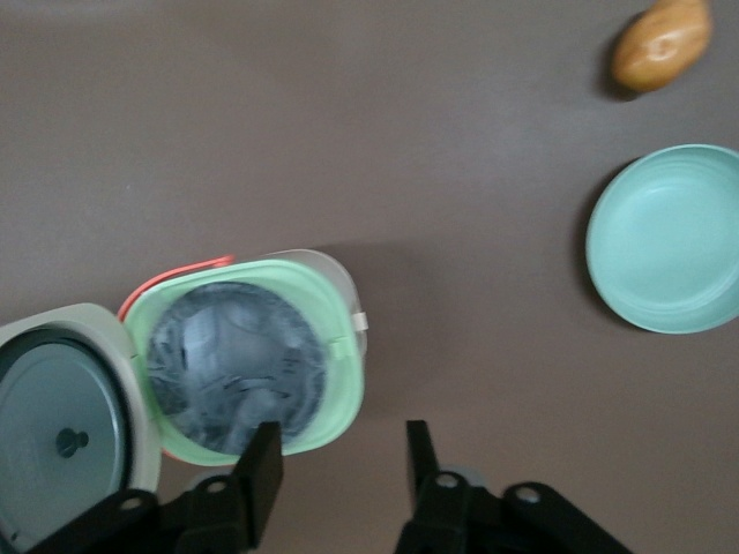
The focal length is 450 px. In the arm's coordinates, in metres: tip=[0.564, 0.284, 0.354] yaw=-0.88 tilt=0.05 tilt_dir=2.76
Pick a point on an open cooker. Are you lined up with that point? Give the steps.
Open cooker: pixel (243, 358)
Going straight down, the gripper lands at: (382, 277)
Offset right in the image ≈ -0.101 m
Offset up in the image ≈ -0.034 m
Image right, in the arm's axes = (cos(yaw), sin(yaw)) = (cos(-0.88), sin(-0.88)) = (0.637, -0.771)
Image up, in the arm's axes = (-sin(yaw), cos(yaw)) = (0.771, 0.637)
Move = offset right * image right + offset up * image up = -0.101 * (0.637, -0.771) + (-0.034) * (0.771, 0.637) = (-0.091, 0.056) m
Goal = tip + move = (0.564, 0.284) + (-0.091, 0.056) = (0.473, 0.340) m
Distance to move = sqrt((-0.091)^2 + 0.056^2) = 0.107 m
Lined up (within 0.02 m)? 0.107 >= 0.02, so no
